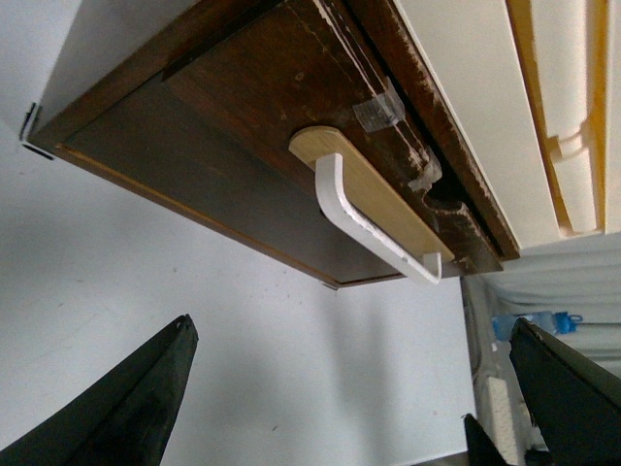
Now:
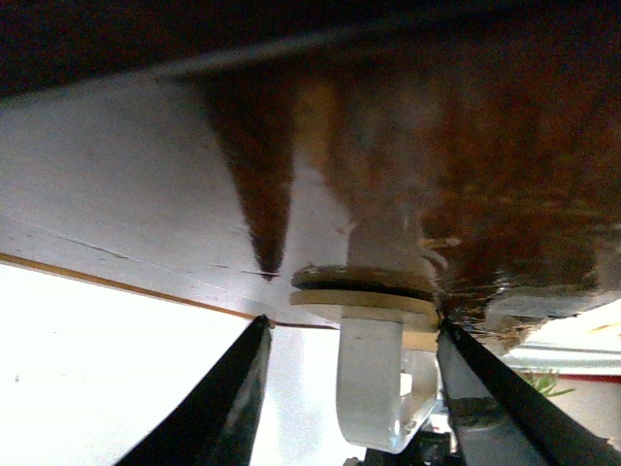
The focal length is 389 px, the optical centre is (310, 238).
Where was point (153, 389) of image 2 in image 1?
[246, 296]
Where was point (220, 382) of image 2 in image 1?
on the gripper
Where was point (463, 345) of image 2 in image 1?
on the gripper
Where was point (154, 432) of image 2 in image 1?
on the gripper
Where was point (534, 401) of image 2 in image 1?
on the gripper
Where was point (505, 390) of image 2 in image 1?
on the gripper
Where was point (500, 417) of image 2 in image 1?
on the gripper
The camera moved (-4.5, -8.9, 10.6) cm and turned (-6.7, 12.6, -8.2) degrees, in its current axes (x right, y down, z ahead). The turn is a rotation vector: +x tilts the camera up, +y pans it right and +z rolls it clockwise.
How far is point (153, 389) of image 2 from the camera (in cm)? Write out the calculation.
Match in image 1: (246, 296)
Lens distortion: small
Without the rotation = (246, 296) rotated by (6.7, -12.6, 8.2) degrees = (150, 236)
Parallax in y = 236 − 389 = -153 px
Pixels from centre = 236 − 238 = -2 px
Depth = (focal length × move down − pixels from centre × move ahead) ÷ parallax = (389 × (-8.9) − (-2) × 10.6) ÷ (-153) = (-3462.1 − (-21.2)) ÷ (-153) = -3440.9 ÷ (-153) = 22.5 cm
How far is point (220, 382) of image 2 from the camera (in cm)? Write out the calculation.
Match in image 1: it moves with the camera, so can't triangulate
Depth ≈ 7.5 cm
